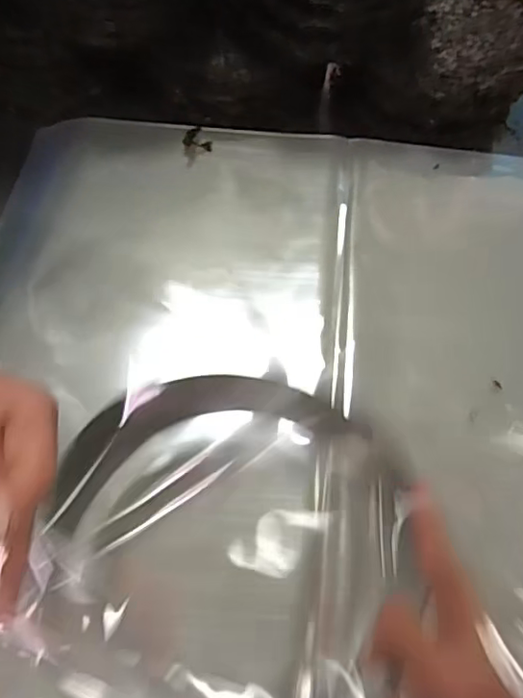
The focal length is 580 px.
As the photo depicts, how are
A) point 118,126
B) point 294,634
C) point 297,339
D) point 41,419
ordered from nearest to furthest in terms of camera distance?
point 41,419
point 294,634
point 297,339
point 118,126

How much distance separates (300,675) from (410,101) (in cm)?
51.5

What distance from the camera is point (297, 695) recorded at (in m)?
0.37

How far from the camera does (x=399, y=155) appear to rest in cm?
58.9

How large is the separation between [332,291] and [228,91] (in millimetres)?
229

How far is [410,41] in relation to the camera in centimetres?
54.2

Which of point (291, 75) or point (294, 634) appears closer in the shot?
point (294, 634)

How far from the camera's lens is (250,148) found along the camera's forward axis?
0.59m

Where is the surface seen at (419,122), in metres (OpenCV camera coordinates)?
(0.164, -0.234, 0.593)

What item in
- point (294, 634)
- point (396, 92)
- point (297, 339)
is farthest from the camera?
point (396, 92)

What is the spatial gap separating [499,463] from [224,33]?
467 millimetres

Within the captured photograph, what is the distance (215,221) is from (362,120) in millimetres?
209

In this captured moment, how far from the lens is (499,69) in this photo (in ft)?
1.83

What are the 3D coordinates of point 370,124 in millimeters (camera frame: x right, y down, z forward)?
(117, -239, 614)

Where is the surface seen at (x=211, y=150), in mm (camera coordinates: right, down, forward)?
(-48, -197, 583)

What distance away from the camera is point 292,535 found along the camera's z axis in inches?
16.02

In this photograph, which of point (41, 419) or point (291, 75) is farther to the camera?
point (291, 75)

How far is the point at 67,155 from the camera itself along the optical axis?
0.60 metres

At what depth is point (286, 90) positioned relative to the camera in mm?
600

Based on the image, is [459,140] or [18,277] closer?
[18,277]

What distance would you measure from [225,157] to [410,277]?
221mm

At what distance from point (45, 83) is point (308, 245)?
32.7 centimetres

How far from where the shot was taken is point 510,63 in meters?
0.56
